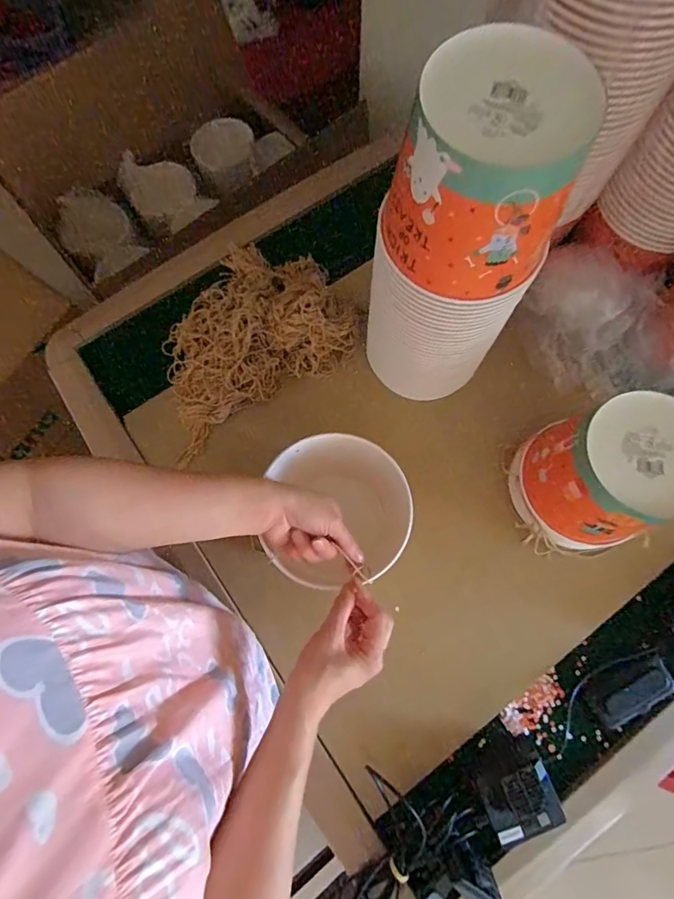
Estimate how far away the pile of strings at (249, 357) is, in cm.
65.9
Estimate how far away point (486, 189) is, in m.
0.404
